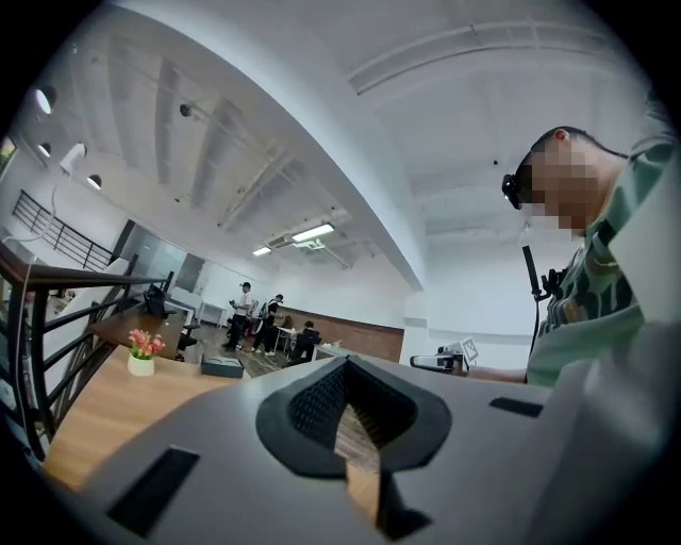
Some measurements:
**Question:** How far apart, point to point, are the point at (x=355, y=184) and the point at (x=319, y=324) (cm)? Reply in plain English.
**Answer:** Measured point to point, the point at (x=355, y=184) and the point at (x=319, y=324) are 379 centimetres apart.

**Question:** How far apart, point to point, are the point at (x=261, y=281) and the point at (x=251, y=280) (cm)? Reply in plain English.
**Answer:** Measured point to point, the point at (x=261, y=281) and the point at (x=251, y=280) are 39 centimetres apart.

**Question:** How far apart, point to point, are the point at (x=399, y=326) and the point at (x=362, y=291) (cm)? Reply in plain English.
**Answer:** Measured point to point, the point at (x=399, y=326) and the point at (x=362, y=291) are 120 centimetres apart.

**Question:** Camera distance of the point at (x=319, y=324) (cm)? Reply in plain English.
**Answer:** The camera sees the point at (x=319, y=324) at a depth of 423 centimetres.

**Question:** What is the distance between the camera and the point at (x=362, y=291) (cm)? Reply in plain English.
**Answer:** The range from the camera to the point at (x=362, y=291) is 375 centimetres.

